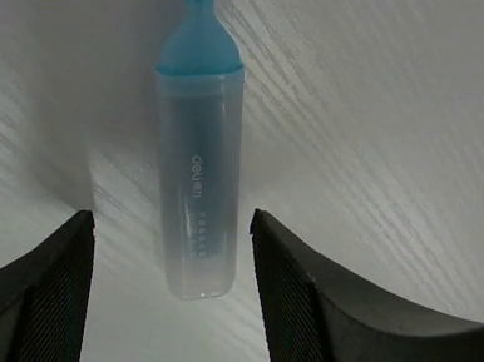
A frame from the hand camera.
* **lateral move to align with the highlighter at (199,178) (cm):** 0.8 to the right
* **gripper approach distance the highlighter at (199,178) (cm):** 0.7
